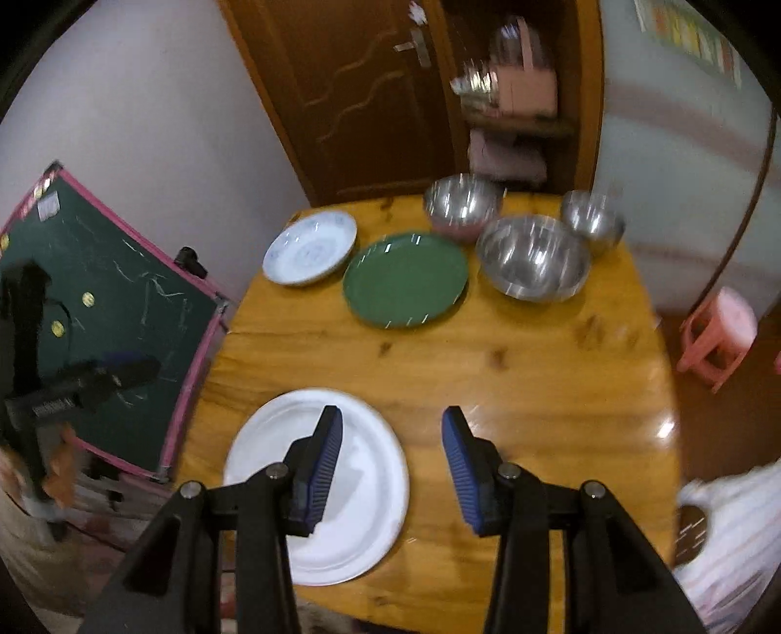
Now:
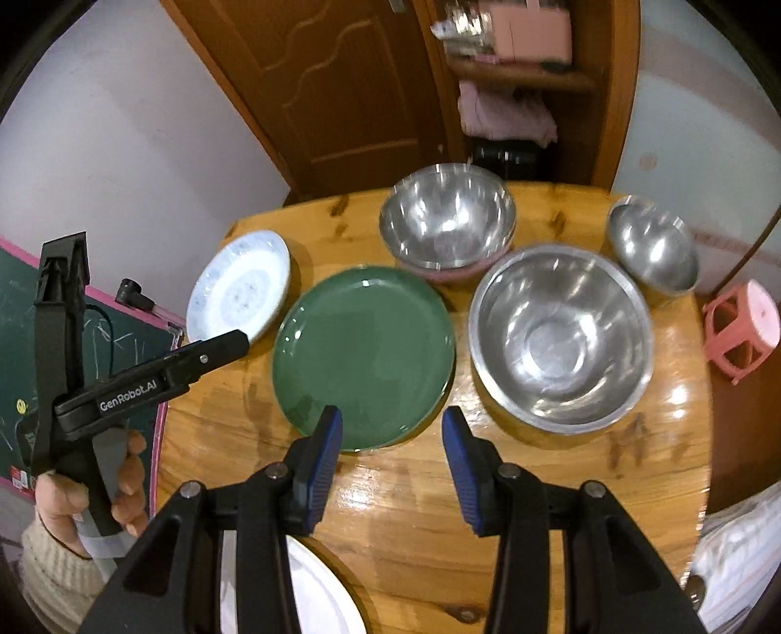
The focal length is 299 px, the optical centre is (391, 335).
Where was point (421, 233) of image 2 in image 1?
[446, 212]
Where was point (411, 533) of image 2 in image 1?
[442, 387]
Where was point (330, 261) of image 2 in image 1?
[382, 233]
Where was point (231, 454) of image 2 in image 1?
[293, 353]
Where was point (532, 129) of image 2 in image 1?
[528, 172]
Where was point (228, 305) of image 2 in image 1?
[299, 258]
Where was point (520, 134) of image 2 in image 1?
[518, 175]
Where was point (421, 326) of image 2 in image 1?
[446, 261]
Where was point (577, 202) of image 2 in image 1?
[546, 202]
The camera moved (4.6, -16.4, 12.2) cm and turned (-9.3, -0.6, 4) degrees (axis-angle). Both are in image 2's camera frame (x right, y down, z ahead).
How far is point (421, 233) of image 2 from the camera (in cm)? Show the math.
Match in image 1: (446, 212)
Lens distortion: too large to triangulate
Estimated depth ≈ 27.0 cm
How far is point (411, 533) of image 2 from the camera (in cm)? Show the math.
Match in image 1: (442, 387)
Lens distortion: too large to triangulate
Estimated depth ≈ 20.8 cm
